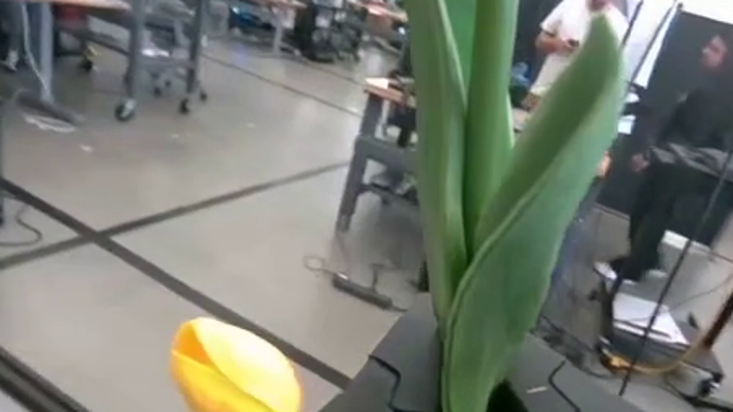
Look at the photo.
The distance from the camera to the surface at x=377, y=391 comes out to 0.06 m.
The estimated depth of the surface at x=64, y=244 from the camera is 2.20 m.
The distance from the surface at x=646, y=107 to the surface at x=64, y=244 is 2.70 m.
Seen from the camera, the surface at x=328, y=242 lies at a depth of 2.79 m.
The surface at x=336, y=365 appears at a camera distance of 1.93 m.
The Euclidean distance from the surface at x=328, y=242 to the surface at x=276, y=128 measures 1.79 m.
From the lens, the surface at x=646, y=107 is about 2.49 m away.
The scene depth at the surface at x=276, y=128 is 4.30 m.
